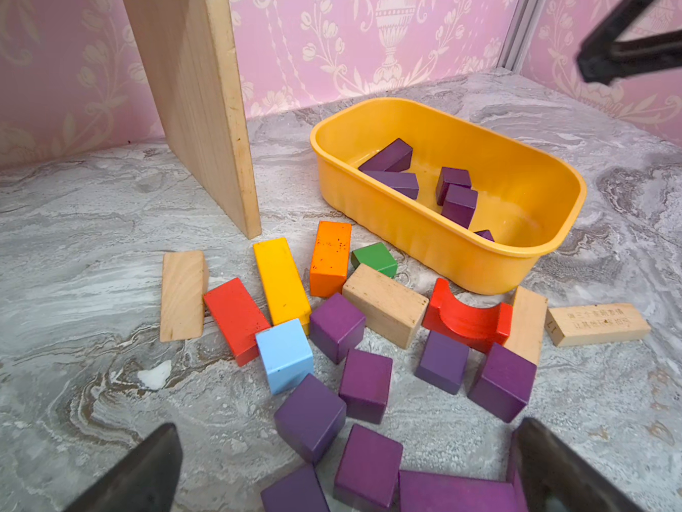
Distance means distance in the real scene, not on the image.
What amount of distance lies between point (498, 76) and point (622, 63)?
0.59 m

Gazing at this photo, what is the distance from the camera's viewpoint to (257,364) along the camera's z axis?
0.25 meters

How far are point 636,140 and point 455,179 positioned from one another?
1.231 ft

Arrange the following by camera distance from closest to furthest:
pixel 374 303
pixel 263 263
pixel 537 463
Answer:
1. pixel 537 463
2. pixel 374 303
3. pixel 263 263

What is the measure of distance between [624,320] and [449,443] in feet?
0.57

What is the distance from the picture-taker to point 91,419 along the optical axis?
218mm

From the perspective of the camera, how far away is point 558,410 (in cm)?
23.3

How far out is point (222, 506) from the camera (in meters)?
0.19

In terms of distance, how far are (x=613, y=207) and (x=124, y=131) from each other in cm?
61.6

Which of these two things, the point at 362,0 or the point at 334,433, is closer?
the point at 334,433

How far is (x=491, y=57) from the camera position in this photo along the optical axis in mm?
713

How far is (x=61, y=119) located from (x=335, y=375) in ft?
1.44

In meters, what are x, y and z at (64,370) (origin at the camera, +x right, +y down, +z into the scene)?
(-0.186, 0.072, 0.237)

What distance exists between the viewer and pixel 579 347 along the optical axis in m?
0.26

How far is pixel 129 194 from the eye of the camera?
36.5 cm

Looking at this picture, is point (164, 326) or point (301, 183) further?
point (301, 183)

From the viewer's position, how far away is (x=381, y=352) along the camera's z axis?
0.841 feet

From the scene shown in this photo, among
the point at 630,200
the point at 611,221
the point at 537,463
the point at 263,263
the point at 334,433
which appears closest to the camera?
the point at 537,463

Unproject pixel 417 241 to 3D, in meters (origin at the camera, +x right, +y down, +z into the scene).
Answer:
(0.066, -0.012, 0.290)

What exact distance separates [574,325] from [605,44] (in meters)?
0.19

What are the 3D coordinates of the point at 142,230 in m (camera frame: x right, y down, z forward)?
(-0.189, -0.023, 0.329)

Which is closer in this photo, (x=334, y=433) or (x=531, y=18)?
(x=334, y=433)

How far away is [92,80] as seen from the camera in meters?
0.40
